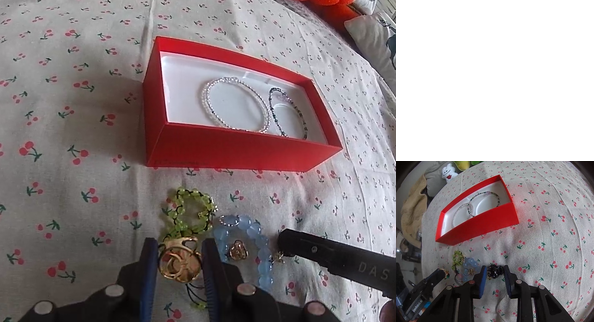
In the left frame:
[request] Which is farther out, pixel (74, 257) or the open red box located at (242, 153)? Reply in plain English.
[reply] Of pixel (74, 257) and the open red box located at (242, 153), the one sitting further away is the open red box located at (242, 153).
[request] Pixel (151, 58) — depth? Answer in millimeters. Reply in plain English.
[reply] The camera is separated from pixel (151, 58) by 183 millimeters.
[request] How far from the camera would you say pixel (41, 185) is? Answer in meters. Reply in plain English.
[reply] The camera sees pixel (41, 185) at a depth of 0.130 meters.
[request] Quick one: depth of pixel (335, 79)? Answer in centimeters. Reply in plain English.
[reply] The z-distance from the camera to pixel (335, 79) is 41.5 centimeters.
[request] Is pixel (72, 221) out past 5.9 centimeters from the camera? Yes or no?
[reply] Yes
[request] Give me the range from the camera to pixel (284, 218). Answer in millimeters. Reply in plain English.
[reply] Pixel (284, 218) appears at a camera distance of 200 millimeters.
